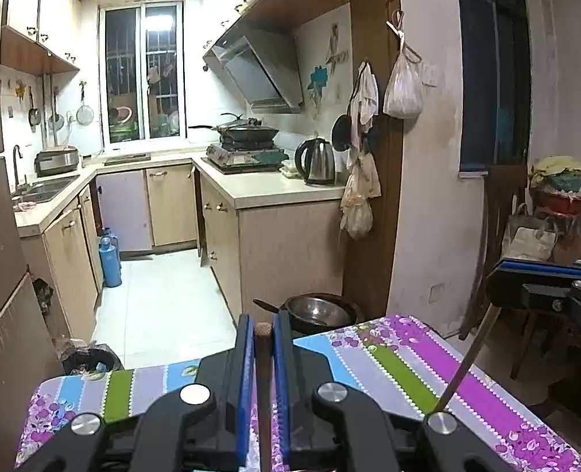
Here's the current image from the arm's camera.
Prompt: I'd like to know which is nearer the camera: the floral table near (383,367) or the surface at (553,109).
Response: floral table near (383,367)

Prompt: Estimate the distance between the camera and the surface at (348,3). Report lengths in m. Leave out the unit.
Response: 1.3

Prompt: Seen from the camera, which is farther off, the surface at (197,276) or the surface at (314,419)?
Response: surface at (197,276)

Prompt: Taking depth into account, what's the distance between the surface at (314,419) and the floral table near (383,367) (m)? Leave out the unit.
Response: 0.6

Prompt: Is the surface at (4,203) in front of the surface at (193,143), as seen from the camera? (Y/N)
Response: Y

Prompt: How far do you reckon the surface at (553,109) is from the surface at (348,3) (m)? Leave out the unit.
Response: 1.4

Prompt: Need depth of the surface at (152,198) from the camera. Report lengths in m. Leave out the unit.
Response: 2.6

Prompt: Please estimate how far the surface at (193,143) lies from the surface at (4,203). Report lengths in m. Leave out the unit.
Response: 2.4

